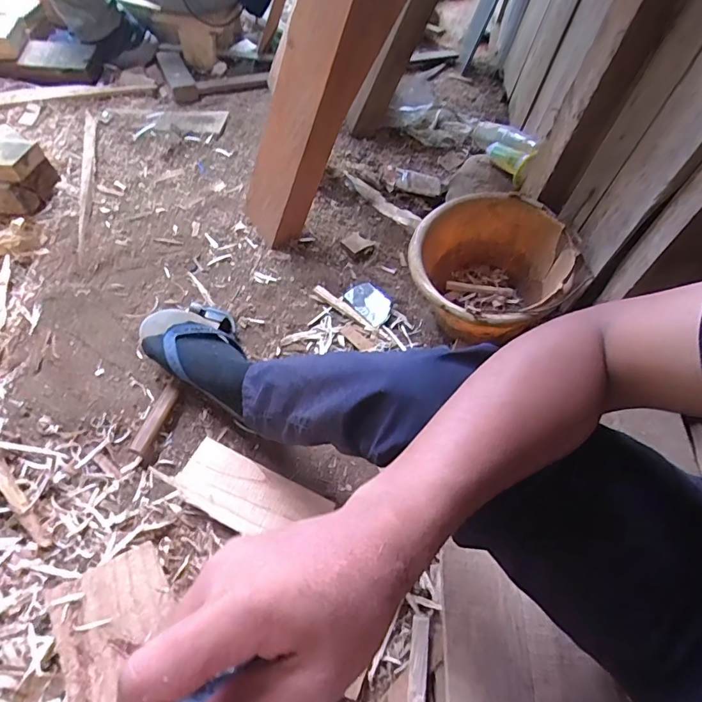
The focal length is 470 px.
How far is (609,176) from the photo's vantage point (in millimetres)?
707

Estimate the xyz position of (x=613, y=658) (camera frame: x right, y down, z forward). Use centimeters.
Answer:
(21.9, 25.6, 38.9)

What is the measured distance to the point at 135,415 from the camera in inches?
28.63

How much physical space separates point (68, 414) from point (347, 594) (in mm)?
665

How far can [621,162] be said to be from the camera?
0.69 m

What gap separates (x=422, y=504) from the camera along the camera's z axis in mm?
230

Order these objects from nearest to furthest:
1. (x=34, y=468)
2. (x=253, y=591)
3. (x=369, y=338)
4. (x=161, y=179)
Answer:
(x=253, y=591)
(x=34, y=468)
(x=369, y=338)
(x=161, y=179)

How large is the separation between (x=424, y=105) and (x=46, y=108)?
0.98 m

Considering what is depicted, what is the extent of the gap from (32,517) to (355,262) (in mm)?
659

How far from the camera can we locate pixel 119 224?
0.96m

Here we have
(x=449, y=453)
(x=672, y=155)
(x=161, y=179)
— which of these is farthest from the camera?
(x=161, y=179)

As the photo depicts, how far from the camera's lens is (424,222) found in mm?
764

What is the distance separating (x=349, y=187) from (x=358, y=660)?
3.240 feet

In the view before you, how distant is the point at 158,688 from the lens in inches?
6.18

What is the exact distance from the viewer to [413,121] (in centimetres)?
125.4

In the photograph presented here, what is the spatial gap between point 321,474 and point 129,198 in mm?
739

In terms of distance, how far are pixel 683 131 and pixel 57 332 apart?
94.2 centimetres

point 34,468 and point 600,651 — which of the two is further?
point 34,468

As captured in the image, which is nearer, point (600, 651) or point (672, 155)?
point (600, 651)

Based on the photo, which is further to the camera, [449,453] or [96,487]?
[96,487]

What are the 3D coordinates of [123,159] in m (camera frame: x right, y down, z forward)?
(-0.536, -0.450, 1.099)

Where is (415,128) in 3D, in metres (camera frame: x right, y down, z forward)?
(0.171, -0.589, 1.236)

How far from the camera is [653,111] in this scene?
0.62 m
